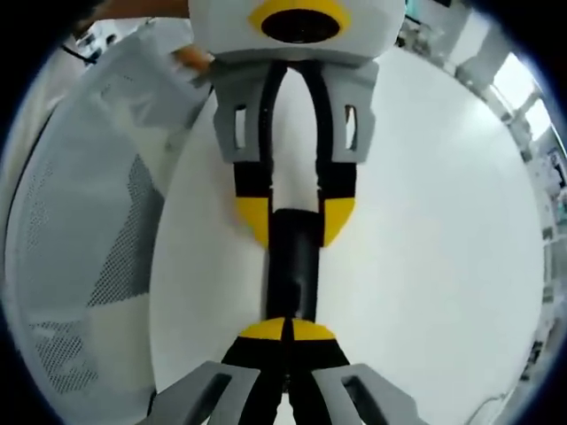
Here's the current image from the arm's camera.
Depth reading at the spot at <383, 286>, in m? Roughly is fine.

I'd say 0.14 m.

please estimate depth for the spot at <394, 353>
Use m. Roughly is fine.

About 0.13 m from the camera.

How far into the scene is the spot at <433, 251>, counting from the camera, in m? Roughly is fine.

0.15 m, roughly.

Along the viewing direction, how far away is the spot at <430, 222>, in m? Roughly is fine.

Estimated at 0.16 m.

Kindly provide the distance between the spot at <302, 203> and the spot at <383, 286>. Use m. Roughly is fine.

Around 0.10 m, point to point.

Please report the distance between the lens and the spot at <302, 203>. Use m. Roughly is fine.

The depth is 0.16 m.

What depth does the camera see the spot at <193, 281> at, in m? Roughly is fine.

Somewhere near 0.14 m.

Could you tell me how far apart the spot at <430, 222> and the spot at <394, 353> really are, in m? Roughly is fine.

Best guess: 0.14 m.

